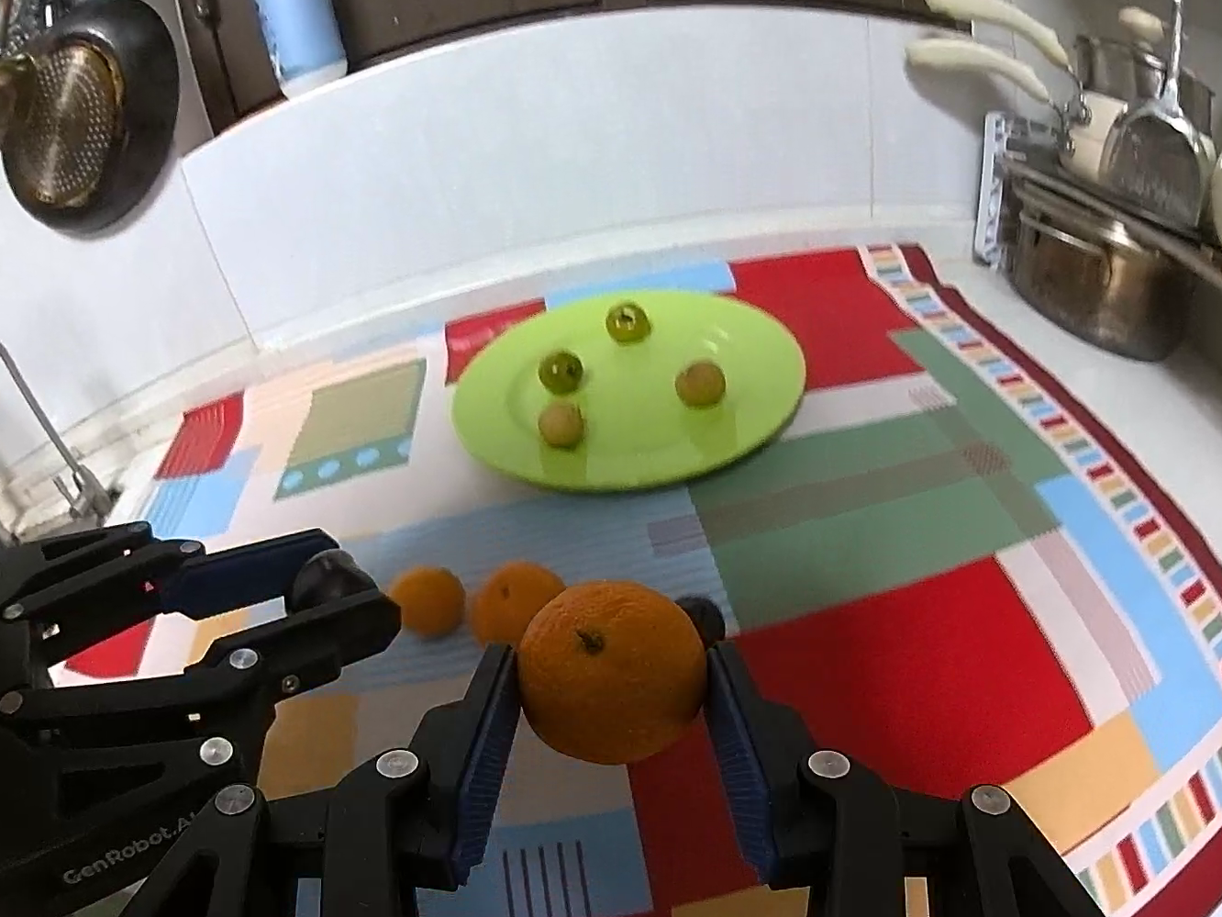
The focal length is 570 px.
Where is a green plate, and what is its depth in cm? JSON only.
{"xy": [646, 439], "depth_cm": 31.5}
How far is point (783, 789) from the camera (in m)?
0.070
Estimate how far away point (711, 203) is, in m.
0.427
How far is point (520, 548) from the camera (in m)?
0.277
